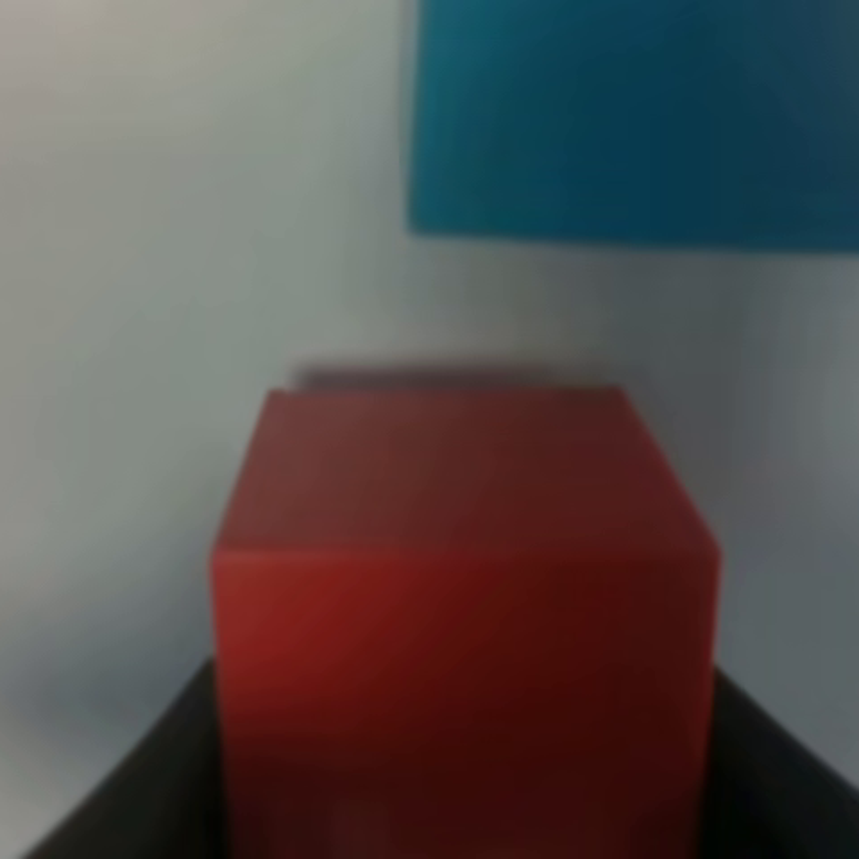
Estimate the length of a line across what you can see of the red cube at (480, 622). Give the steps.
True size ≈ 4.4 cm
Edges: (213, 622), (714, 622)
Size in pixels = 714 − 213 = 501 px
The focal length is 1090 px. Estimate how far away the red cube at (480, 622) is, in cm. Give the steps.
Depth = focal length × true size / size in pixels = 1090 × 4.4 / 501 = 9.6 cm
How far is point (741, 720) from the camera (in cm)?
10.6
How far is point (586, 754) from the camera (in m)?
0.100
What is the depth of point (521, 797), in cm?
10.1
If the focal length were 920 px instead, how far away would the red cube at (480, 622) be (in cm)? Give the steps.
Depth = focal length × true size / size in pixels = 920 × 4.4 / 501 = 8.1 cm
